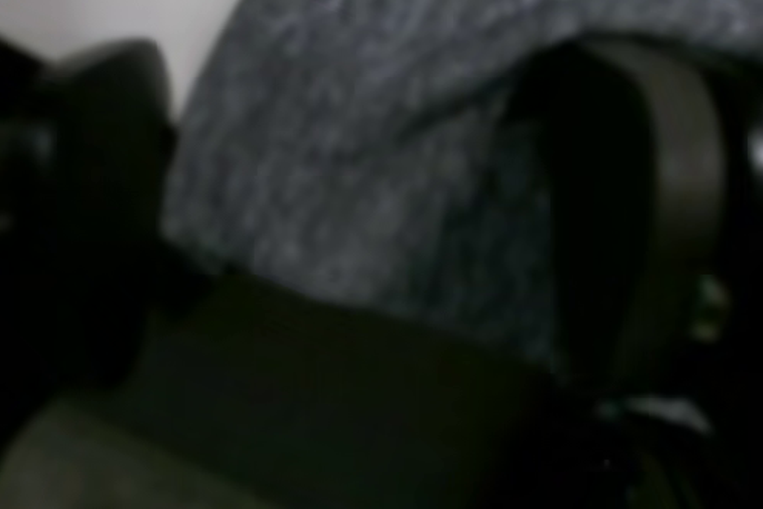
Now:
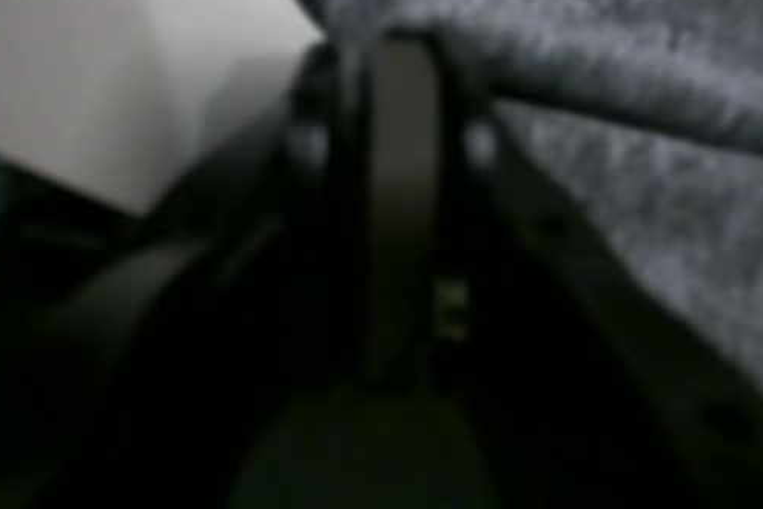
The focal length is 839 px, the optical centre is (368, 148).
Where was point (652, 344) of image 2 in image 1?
on the gripper
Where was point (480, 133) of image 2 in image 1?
on the gripper
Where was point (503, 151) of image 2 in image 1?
on the gripper
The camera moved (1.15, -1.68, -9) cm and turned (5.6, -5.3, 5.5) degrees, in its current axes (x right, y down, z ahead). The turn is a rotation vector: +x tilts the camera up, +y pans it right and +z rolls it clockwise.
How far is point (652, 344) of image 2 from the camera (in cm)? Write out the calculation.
In image 1: it moves with the camera, so can't triangulate
Estimated depth: about 6.9 cm
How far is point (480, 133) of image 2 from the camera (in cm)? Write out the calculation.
In image 1: it moves with the camera, so can't triangulate
Estimated depth: about 10.0 cm
